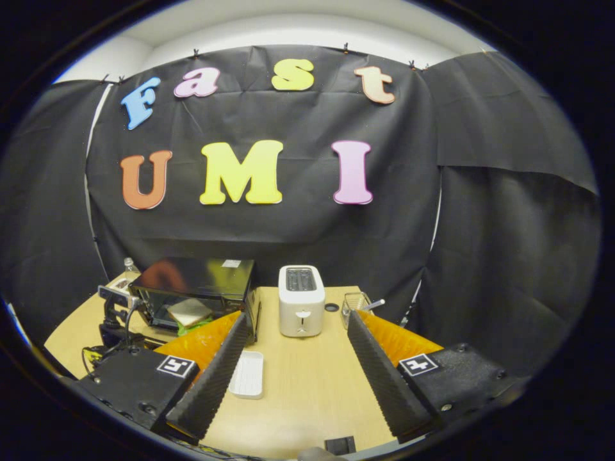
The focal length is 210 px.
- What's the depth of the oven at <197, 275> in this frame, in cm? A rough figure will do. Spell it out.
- Forty-nine centimetres
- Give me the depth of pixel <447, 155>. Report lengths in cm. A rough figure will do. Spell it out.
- Seventy-six centimetres
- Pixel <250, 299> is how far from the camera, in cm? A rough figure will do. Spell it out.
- Forty-six centimetres
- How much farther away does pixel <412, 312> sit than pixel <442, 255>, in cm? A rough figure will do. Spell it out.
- Fourteen centimetres
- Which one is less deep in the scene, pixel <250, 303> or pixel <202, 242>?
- Pixel <250, 303>
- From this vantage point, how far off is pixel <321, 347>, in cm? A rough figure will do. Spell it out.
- Forty-six centimetres
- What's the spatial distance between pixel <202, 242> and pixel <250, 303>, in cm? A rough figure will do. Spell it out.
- Forty-eight centimetres
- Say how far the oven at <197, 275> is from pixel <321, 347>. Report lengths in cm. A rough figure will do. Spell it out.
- Forty centimetres
